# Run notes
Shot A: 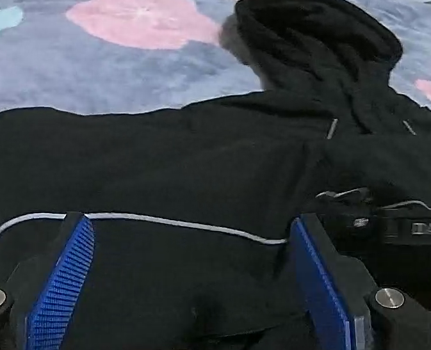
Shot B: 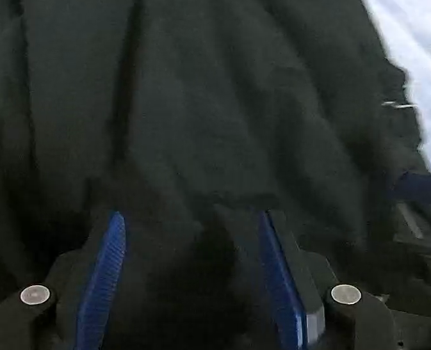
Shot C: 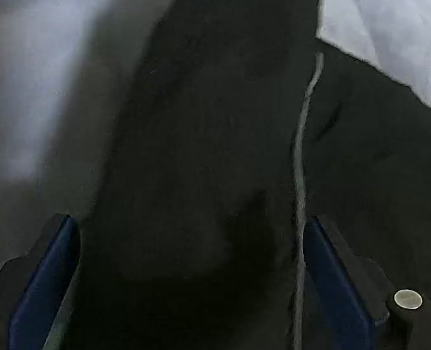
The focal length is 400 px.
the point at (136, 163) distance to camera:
5 inches
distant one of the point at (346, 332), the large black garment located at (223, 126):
The large black garment located at (223, 126)
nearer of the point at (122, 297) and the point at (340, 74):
The point at (122, 297)
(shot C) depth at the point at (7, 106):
5 inches
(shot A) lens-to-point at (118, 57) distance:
18 inches
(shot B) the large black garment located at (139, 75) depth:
7 inches
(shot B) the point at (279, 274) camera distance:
4 inches
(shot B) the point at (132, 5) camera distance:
8 inches
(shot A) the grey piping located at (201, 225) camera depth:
10 inches
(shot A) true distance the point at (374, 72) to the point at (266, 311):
18 inches
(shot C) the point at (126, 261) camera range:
5 inches
